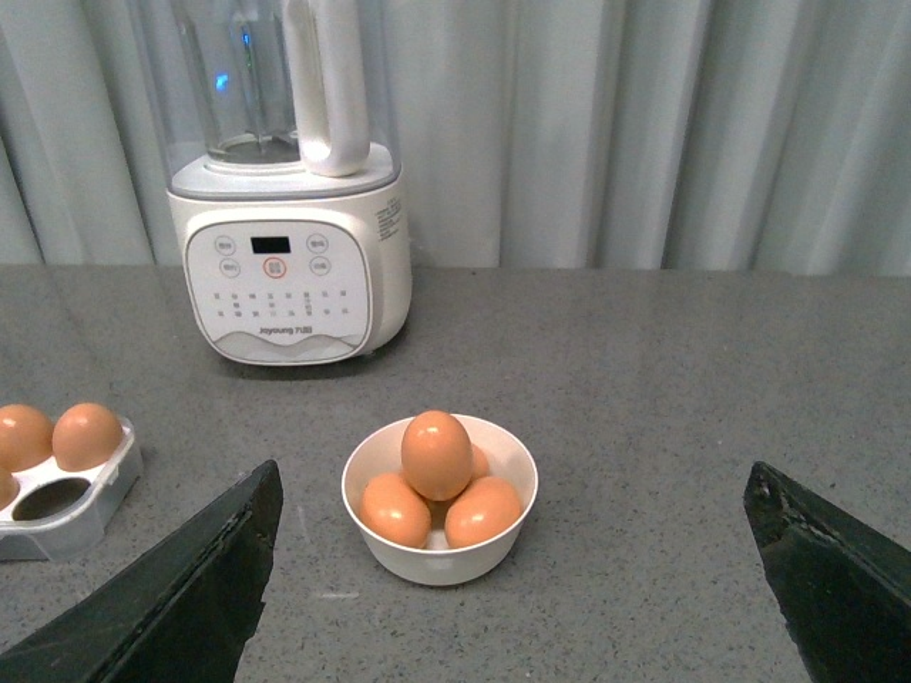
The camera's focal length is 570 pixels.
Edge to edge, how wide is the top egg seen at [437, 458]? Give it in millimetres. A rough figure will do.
The estimated width of the top egg seen at [437, 458] is 41 millimeters.
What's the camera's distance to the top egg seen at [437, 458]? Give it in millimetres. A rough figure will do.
Measured from the camera, the top egg seen at [437, 458] is 323 millimeters away.
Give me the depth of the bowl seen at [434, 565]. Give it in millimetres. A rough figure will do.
The bowl seen at [434, 565] lies at roughly 309 millimeters from the camera.
